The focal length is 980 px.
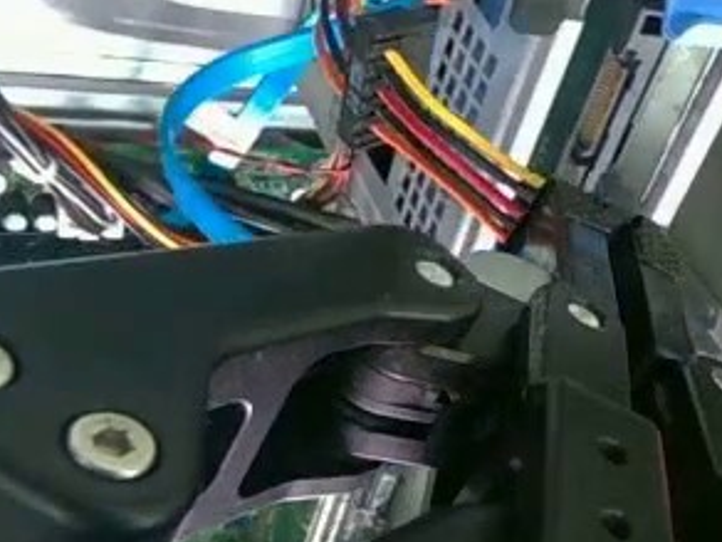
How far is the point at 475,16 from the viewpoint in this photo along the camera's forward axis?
22.2 cm

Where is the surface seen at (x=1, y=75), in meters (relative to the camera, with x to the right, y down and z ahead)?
(-0.108, -0.059, 0.322)

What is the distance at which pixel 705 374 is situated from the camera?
123mm

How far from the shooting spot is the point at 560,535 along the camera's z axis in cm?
7.8

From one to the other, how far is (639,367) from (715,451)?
22 mm

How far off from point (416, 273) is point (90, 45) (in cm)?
23.8

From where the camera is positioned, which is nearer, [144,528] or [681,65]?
[144,528]

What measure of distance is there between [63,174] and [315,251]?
171mm

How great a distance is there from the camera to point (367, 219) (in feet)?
0.94

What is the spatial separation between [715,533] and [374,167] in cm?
18.6

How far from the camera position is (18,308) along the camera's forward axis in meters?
0.09

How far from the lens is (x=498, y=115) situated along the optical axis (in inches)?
8.32

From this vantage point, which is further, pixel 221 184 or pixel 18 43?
pixel 18 43

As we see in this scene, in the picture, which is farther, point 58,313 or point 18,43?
point 18,43

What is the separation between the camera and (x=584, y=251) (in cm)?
14.6

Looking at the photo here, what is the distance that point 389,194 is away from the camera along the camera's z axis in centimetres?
26.8

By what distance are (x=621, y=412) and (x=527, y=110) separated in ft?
0.37

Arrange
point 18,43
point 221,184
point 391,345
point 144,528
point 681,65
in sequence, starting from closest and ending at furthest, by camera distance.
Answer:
1. point 144,528
2. point 391,345
3. point 681,65
4. point 221,184
5. point 18,43

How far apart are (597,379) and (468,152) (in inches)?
2.50

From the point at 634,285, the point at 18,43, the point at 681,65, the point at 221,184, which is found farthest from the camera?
the point at 18,43

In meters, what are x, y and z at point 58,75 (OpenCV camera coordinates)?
(-0.093, -0.061, 0.326)

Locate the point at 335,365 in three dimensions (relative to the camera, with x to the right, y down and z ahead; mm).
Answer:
(-3, 11, 114)

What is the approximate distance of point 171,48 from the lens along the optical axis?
1.092 ft
